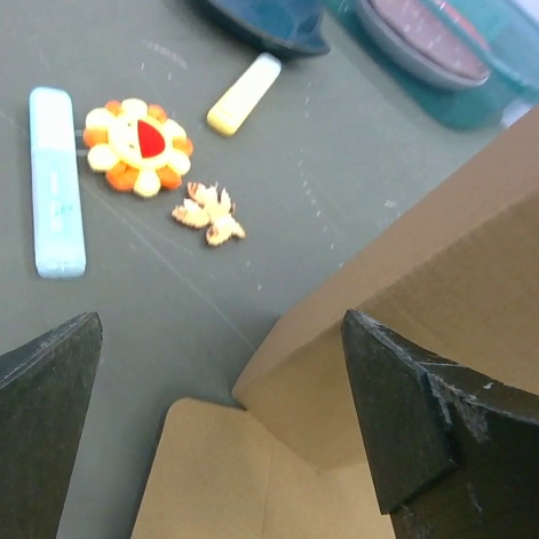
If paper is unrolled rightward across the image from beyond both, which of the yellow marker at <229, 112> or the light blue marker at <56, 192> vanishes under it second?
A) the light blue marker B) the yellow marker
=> B)
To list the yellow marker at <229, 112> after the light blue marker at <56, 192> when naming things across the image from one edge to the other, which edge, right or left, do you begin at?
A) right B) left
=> B)
